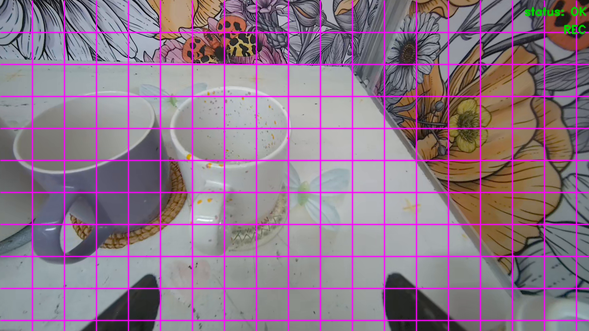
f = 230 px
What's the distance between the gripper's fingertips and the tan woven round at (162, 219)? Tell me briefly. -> My estimate: 16.3 cm.
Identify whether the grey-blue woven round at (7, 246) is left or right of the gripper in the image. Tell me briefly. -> Left, judging by the image.
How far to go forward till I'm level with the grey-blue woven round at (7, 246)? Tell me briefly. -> Approximately 7.5 cm.
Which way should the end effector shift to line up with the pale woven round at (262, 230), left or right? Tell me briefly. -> Going by the photo, left.
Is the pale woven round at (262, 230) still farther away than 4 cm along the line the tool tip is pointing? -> Yes
